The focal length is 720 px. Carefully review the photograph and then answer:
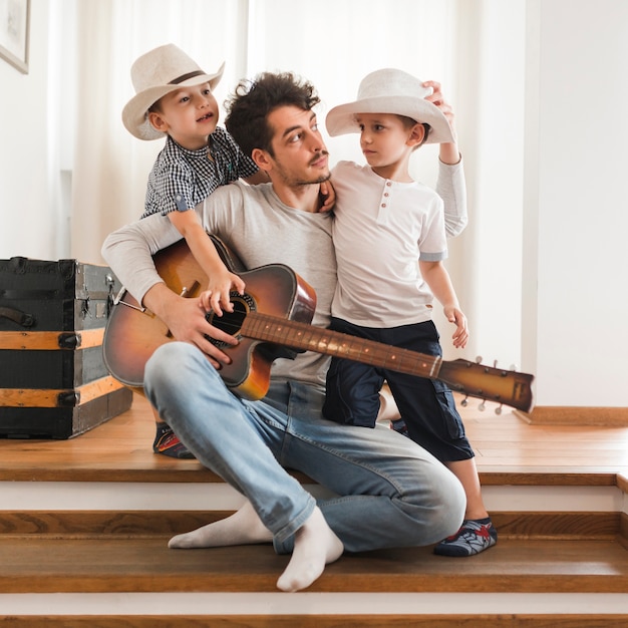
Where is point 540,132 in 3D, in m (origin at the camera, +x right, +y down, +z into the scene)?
(0.80, -0.64, 2.53)

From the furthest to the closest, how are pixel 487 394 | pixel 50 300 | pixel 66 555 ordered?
pixel 50 300 > pixel 66 555 > pixel 487 394

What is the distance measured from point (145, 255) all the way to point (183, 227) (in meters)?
0.14

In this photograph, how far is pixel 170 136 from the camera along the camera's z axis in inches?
72.5

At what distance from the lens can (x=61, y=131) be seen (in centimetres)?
327

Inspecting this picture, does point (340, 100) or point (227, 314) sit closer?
point (227, 314)

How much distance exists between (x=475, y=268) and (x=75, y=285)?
5.75 ft

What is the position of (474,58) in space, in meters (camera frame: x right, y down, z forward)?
(0.70, -1.12, 3.14)

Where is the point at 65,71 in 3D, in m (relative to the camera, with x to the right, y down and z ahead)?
(-1.12, -1.10, 3.24)

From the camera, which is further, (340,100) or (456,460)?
(340,100)

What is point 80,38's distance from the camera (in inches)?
125

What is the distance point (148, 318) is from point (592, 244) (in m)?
1.63

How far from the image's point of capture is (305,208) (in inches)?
68.8

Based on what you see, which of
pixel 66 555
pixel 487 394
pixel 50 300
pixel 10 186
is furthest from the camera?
pixel 10 186

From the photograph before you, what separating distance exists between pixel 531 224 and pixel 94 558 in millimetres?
1845

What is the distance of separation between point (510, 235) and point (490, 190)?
219 mm

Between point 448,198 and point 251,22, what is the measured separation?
5.75 ft

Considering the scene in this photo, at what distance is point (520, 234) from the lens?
318 cm

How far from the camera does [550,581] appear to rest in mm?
1443

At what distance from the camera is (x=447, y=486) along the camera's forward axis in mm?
1433

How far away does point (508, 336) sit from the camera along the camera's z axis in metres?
3.20

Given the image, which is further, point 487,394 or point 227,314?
point 227,314

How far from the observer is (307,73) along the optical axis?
125 inches
